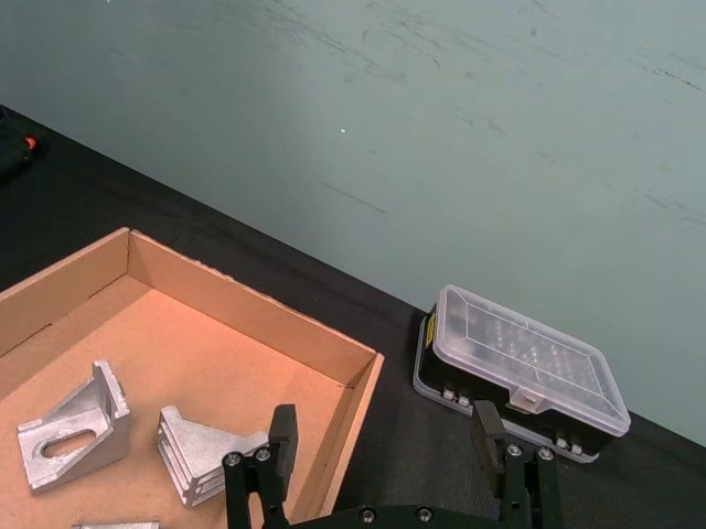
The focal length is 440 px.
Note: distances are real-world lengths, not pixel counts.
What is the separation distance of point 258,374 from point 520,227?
46.6 centimetres

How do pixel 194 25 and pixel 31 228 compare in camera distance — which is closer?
pixel 31 228

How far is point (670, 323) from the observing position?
62.2cm

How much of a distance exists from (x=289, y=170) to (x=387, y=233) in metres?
0.183

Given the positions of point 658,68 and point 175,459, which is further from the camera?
point 658,68

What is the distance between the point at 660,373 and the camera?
2.187 feet

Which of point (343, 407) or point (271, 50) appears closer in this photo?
point (343, 407)

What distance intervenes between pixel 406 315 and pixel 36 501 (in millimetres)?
288

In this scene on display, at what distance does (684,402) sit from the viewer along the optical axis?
67.9 cm

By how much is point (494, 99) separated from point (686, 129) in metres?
0.222

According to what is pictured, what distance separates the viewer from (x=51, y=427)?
211mm

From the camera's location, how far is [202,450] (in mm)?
199

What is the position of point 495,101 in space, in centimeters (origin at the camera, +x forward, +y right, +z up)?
(55.3, 18.4, 20.9)

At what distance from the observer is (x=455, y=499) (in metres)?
0.269

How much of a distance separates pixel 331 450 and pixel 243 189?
0.551m

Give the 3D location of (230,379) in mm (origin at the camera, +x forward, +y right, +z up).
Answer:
(278, -78, -73)

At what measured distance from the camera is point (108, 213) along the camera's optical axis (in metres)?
0.364

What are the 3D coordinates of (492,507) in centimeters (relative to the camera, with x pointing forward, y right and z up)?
(27.4, 8.9, -15.4)

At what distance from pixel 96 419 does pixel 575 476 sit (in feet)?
1.055

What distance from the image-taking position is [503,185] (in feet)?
1.965

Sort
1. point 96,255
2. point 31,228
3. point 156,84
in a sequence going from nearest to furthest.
1. point 96,255
2. point 31,228
3. point 156,84

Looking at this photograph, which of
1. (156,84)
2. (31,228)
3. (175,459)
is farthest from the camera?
(156,84)

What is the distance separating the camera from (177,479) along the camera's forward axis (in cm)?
21.1
